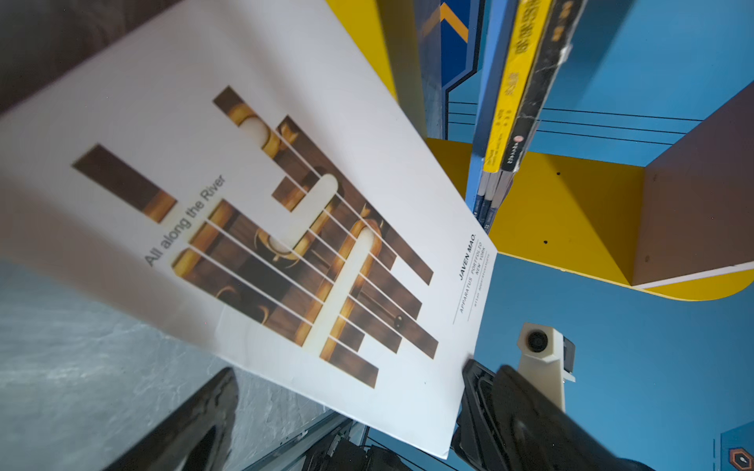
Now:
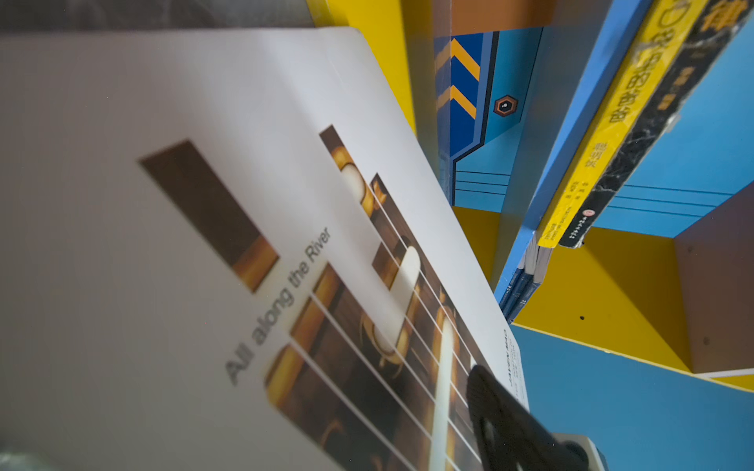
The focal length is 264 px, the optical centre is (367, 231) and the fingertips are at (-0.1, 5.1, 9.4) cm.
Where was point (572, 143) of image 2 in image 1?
[497, 73]
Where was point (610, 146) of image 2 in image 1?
[521, 76]
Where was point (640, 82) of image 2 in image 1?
[532, 16]
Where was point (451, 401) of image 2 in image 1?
[356, 285]
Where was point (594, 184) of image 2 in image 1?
[516, 111]
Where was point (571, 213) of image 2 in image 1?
[503, 139]
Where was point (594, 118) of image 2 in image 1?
[507, 49]
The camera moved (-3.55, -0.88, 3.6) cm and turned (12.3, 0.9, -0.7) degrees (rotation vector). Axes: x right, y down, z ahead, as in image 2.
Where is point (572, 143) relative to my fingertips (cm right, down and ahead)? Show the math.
Match in image 1: (497, 73)
Lens distortion: small
Corrected for the turn = (497, 73) rotated by (-12.3, -0.9, 0.7) degrees = (481, 144)
Disparity in x = 481 - 572 = -91 px
Pixels from centre = 481 - 367 = 114 px
Depth = (focal length · move right - pixels from centre · move ahead) / disparity = (264 · (-3.55) - 114 · 3.6) / (-91) = (-937.2 - 410.4) / (-91) = -1347.6 / (-91) = 14.8 cm
Right of the camera ≈ 11.5 cm
Down from the camera ≈ -4.6 cm
Offset = (right, down, depth) - fingertips = (11.5, -4.6, 14.8) - (-0.1, 5.1, 9.4) = (11.6, -9.7, 5.4) cm
Would the fingertips close on that exact spot? no
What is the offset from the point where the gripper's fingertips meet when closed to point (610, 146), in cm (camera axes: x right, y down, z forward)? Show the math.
Match in image 1: (521, 76)
Lens distortion: small
Corrected for the turn = (521, 76) rotated by (-12.3, -0.9, 0.7) degrees = (503, 147)
Disparity in x = 503 - 610 = -107 px
Pixels from centre = 503 - 367 = 136 px
Depth = (focal length · move right - pixels from centre · move ahead) / disparity = (264 · (-3.55) - 136 · 3.6) / (-107) = (-937.2 - 489.6) / (-107) = -1426.8 / (-107) = 13.3 cm
Right of the camera ≈ 12.3 cm
Down from the camera ≈ -4.0 cm
Offset = (right, down, depth) - fingertips = (12.3, -4.0, 13.3) - (-0.1, 5.1, 9.4) = (12.4, -9.1, 3.9) cm
Would the fingertips close on that exact spot? no
